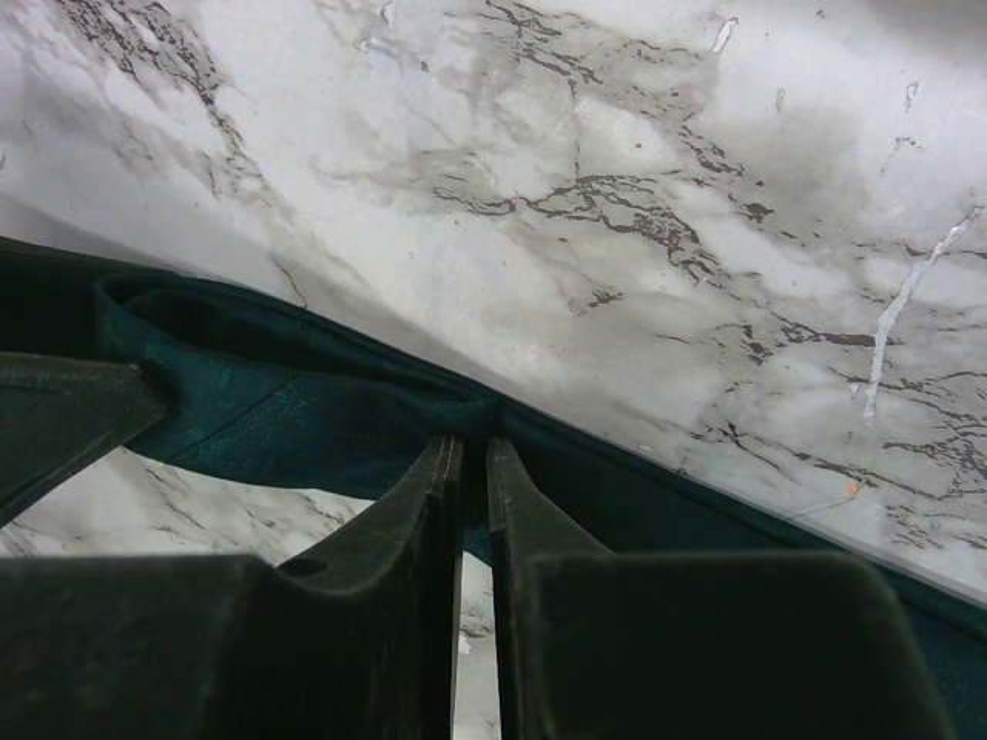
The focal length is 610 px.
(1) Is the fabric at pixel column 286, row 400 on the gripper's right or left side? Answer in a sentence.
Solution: The fabric at pixel column 286, row 400 is positioned to the gripper's left.
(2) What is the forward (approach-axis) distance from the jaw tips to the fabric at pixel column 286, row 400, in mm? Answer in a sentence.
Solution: The axial distance from the jaws to the fabric at pixel column 286, row 400 is 6 mm.
